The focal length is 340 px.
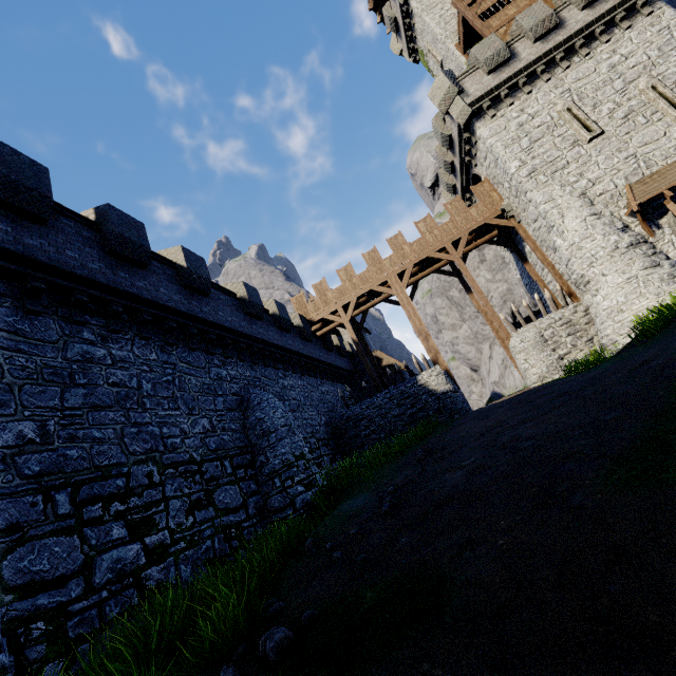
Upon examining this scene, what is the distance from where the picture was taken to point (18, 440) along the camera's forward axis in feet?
21.6

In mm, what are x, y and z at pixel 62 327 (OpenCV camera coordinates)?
(-6958, -254, 8547)

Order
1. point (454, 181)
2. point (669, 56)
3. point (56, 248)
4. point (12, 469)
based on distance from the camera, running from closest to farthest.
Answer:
point (12, 469)
point (56, 248)
point (669, 56)
point (454, 181)

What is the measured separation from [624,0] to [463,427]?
22591mm

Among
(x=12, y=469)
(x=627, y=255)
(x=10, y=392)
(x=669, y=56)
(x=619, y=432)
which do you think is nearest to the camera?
(x=619, y=432)

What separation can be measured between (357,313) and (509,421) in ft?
54.4

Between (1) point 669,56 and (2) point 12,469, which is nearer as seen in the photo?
(2) point 12,469

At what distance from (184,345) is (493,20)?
25.5m

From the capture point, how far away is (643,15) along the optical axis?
1670cm

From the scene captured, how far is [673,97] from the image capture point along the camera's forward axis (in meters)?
15.4

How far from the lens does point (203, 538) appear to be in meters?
9.13

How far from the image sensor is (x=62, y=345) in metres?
8.31

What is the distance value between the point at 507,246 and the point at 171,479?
2294cm

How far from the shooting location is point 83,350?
28.7 feet

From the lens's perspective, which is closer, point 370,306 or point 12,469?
point 12,469

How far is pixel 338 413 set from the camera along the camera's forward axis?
23.1m

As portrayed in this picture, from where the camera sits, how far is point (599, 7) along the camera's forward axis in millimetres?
17125

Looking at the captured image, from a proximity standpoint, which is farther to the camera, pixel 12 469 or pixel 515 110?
pixel 515 110

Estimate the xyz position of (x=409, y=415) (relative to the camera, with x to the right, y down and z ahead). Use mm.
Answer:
(3998, 4353, 18953)

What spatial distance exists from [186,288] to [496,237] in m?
20.3

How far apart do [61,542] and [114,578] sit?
1312 mm

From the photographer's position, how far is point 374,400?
66.3 feet

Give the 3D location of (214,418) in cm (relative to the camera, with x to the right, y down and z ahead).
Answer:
(-432, 284, 1188)
